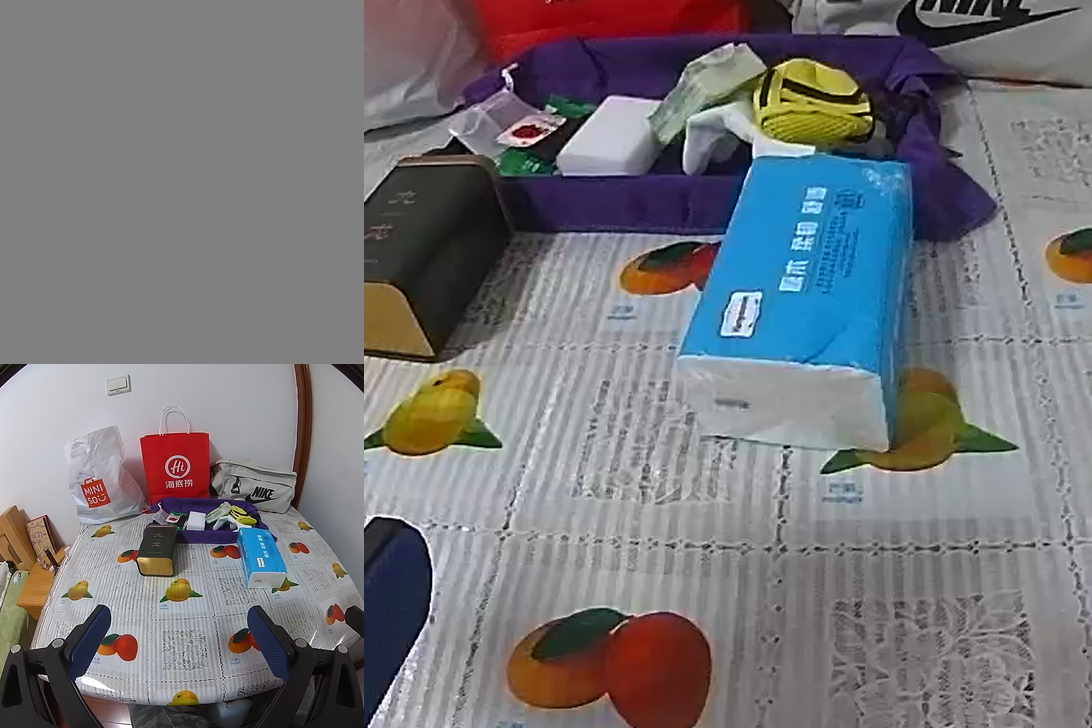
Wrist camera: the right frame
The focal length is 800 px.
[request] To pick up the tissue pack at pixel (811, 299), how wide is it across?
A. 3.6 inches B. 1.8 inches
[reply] A
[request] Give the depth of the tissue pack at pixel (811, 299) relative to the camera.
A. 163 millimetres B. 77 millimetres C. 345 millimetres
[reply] C
